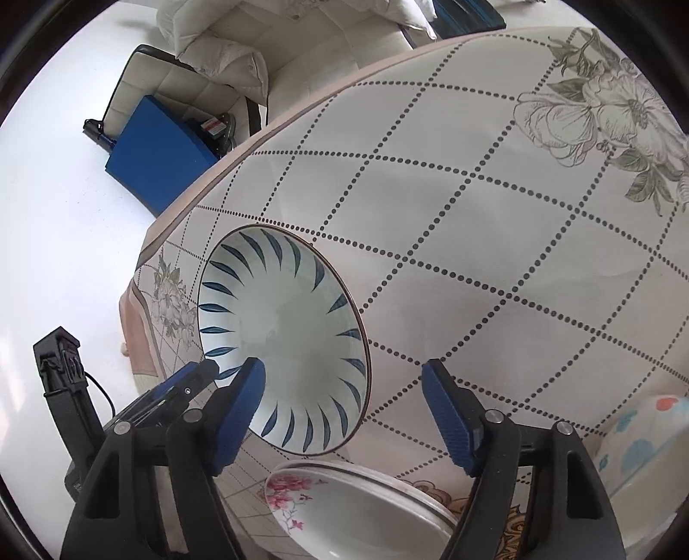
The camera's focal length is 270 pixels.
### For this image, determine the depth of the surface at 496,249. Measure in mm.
119

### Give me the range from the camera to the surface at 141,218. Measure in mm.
676

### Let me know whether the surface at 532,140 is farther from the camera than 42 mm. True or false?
True

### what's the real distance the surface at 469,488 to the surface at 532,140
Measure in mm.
227

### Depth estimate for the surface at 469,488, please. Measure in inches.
5.4

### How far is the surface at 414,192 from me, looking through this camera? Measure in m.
0.137

